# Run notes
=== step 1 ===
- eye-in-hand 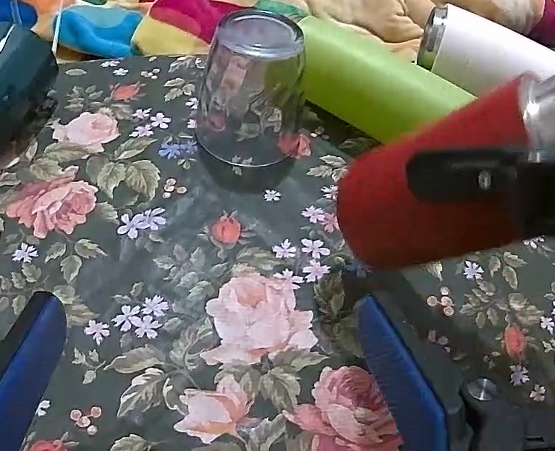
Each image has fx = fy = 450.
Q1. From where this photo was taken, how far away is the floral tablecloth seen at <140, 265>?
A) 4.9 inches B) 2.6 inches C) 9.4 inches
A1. C

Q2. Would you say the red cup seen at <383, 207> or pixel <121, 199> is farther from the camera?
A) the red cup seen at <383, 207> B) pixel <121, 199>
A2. B

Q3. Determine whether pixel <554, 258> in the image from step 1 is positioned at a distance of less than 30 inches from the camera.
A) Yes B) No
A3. A

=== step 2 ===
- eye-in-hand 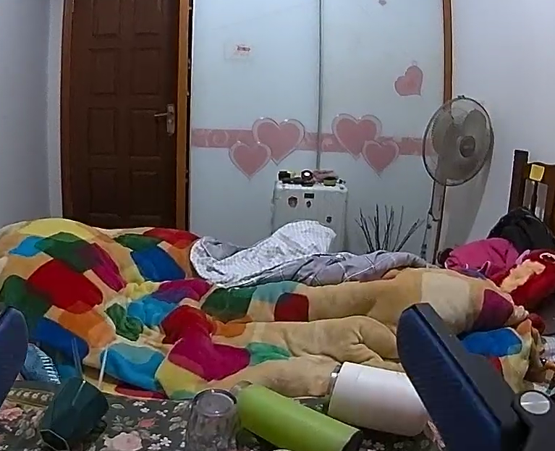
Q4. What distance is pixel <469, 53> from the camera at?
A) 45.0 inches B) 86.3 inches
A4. B

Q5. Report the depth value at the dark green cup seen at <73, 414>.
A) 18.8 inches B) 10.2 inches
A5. A

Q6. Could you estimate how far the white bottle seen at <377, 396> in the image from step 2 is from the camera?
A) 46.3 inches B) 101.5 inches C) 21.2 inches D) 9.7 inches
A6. C

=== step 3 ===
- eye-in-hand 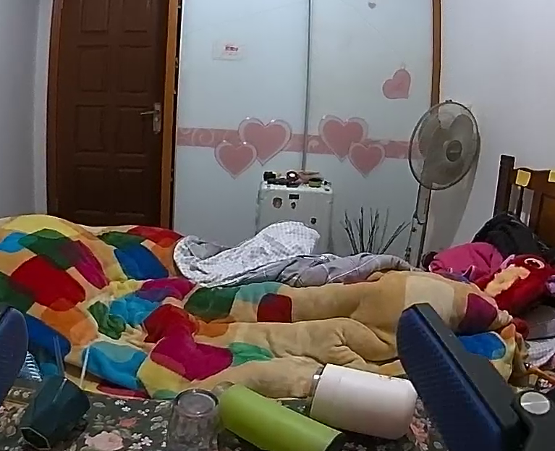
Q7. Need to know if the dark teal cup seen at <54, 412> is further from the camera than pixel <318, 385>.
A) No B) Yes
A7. A

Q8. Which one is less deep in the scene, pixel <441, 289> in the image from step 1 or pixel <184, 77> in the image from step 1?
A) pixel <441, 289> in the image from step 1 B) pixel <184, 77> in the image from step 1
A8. A

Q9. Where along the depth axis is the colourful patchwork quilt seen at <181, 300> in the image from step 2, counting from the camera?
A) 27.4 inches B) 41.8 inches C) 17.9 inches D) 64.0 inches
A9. B

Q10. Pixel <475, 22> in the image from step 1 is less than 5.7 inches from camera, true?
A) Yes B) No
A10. B

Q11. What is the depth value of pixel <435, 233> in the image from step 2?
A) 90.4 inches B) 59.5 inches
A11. A

